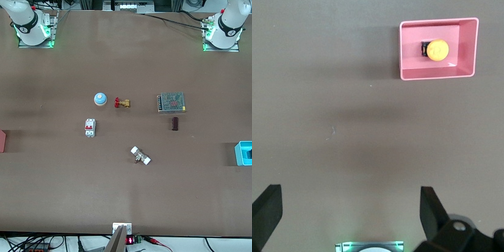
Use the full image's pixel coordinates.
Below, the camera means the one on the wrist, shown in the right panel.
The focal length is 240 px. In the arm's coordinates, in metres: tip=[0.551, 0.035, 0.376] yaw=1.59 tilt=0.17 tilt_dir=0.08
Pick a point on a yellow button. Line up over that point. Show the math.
Yellow button: pixel (437, 50)
Going straight down, the gripper lands at: (360, 85)
Gap right in the image ≈ 0.144 m
Gap up in the image ≈ 0.078 m
Image right, in the arm's axes = (cos(yaw), sin(yaw)) = (cos(1.59), sin(1.59)) = (-0.019, 1.000)
Image up, in the arm's axes = (-sin(yaw), cos(yaw)) = (-1.000, -0.019)
Move = gap right * image right + gap up * image up = 0.144 * (-0.019, 1.000) + 0.078 * (-1.000, -0.019) = (-0.081, 0.143) m
Goal = tip + move = (0.551, 0.035) + (-0.081, 0.143) = (0.470, 0.178) m
Distance to move = sqrt((-0.081)^2 + 0.143^2) = 0.164 m
Lined up to begin with (within 0.02 m)? 0.164 >= 0.02, so no
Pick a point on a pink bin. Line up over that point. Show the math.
Pink bin: pixel (437, 73)
Going straight down, the gripper lands at: (360, 85)
Gap right in the image ≈ 0.160 m
Gap up in the image ≈ 0.030 m
Image right, in the arm's axes = (cos(yaw), sin(yaw)) = (cos(1.59), sin(1.59)) = (-0.019, 1.000)
Image up, in the arm's axes = (-sin(yaw), cos(yaw)) = (-1.000, -0.019)
Move = gap right * image right + gap up * image up = 0.160 * (-0.019, 1.000) + 0.030 * (-1.000, -0.019) = (-0.033, 0.159) m
Goal = tip + move = (0.551, 0.035) + (-0.033, 0.159) = (0.518, 0.194) m
Distance to move = sqrt((-0.033)^2 + 0.159^2) = 0.162 m
Lined up to begin with (within 0.02 m)? 0.162 >= 0.02, so no
